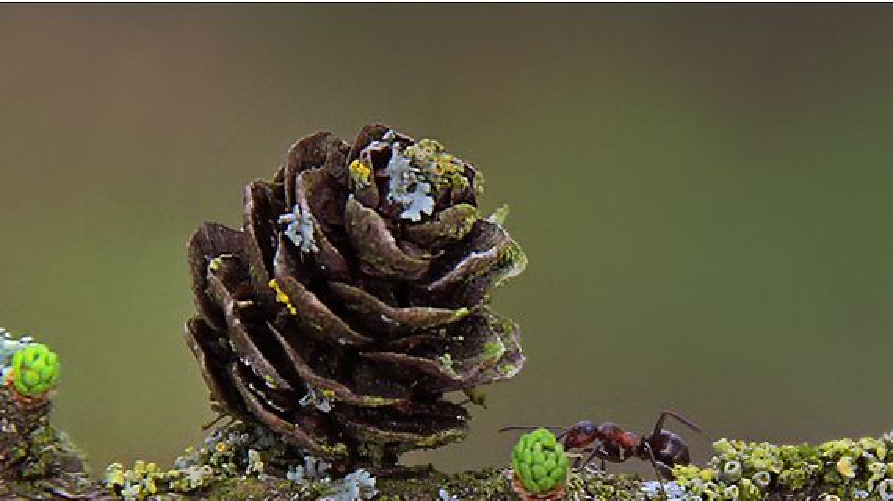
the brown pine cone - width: 2.1 cm
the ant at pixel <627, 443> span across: 0.2 cm
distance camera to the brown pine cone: 13.8 cm
